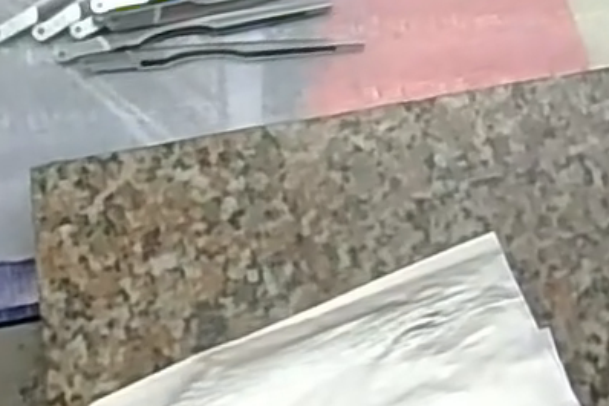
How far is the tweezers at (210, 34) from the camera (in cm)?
34.4
